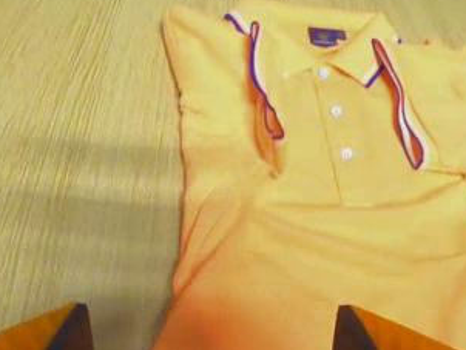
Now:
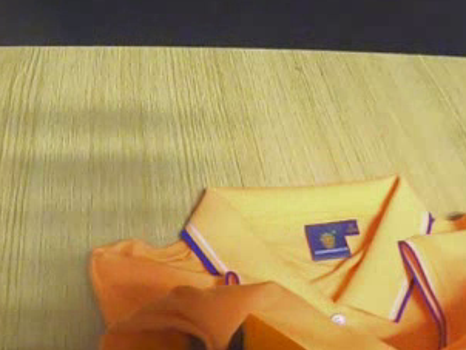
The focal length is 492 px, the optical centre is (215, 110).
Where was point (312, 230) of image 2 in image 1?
[313, 30]
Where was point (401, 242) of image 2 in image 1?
[375, 40]
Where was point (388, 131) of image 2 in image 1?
out of view
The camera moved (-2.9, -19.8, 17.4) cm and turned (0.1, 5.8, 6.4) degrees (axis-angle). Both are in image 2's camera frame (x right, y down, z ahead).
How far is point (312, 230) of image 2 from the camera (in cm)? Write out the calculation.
Same point in image 1: (313, 30)
Lens distortion: too large to triangulate
Depth by eye ~ 33.7 cm
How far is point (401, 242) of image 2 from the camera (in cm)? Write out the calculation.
Same point in image 1: (375, 40)
Lens distortion: too large to triangulate
Depth by eye ~ 31.8 cm
